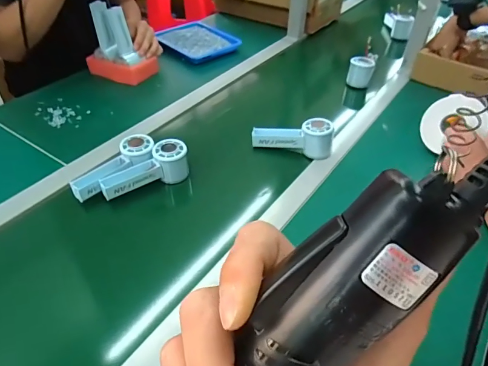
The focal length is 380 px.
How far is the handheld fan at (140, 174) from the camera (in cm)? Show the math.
Opposite edges: (99, 180), (187, 158)
Physical size ≈ 15.3 cm
Size in pixels = √((187 − 99)² + (180 − 158)²) = 91 px
Depth = focal length × physical size ÷ size in pixels = 380 × 15.3 ÷ 91 = 63.9 cm
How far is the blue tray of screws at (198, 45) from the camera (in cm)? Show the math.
Opposite edges: (155, 35), (242, 43)
Physical size ≈ 24.6 cm
Size in pixels = √((242 − 155)² + (43 − 35)²) = 87 px
Depth = focal length × physical size ÷ size in pixels = 380 × 24.6 ÷ 87 = 107.4 cm
